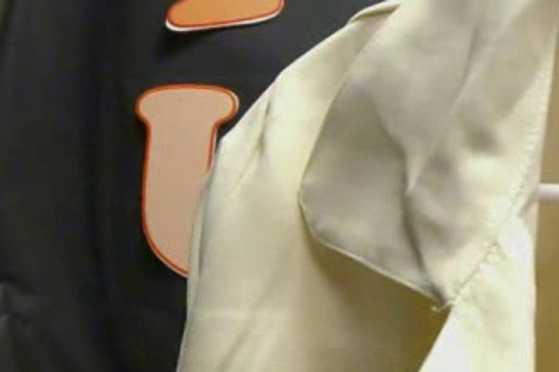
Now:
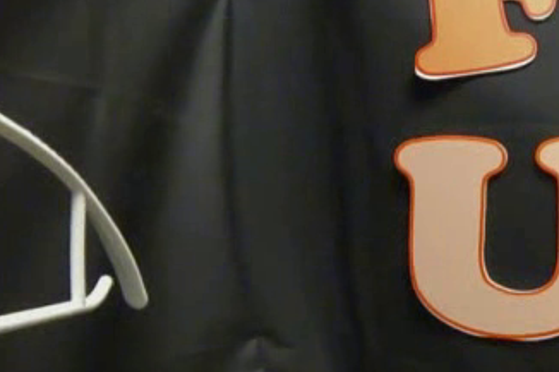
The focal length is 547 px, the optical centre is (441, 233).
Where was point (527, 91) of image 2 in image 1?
[270, 46]
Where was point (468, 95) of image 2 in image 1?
[215, 48]
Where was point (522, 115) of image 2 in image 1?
[257, 67]
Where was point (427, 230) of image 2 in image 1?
[159, 176]
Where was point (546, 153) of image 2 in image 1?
hidden
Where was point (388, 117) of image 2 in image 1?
[138, 68]
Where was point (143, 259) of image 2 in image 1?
out of view
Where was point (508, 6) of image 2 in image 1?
out of view
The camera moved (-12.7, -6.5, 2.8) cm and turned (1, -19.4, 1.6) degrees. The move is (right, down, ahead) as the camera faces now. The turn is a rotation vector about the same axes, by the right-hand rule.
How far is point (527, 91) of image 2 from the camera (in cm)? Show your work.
Match in image 1: (270, 46)
Lens distortion: too large to triangulate
Depth ≈ 70.6 cm
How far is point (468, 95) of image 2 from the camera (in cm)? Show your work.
Match in image 1: (215, 48)
Lens distortion: too large to triangulate
Depth ≈ 72.9 cm
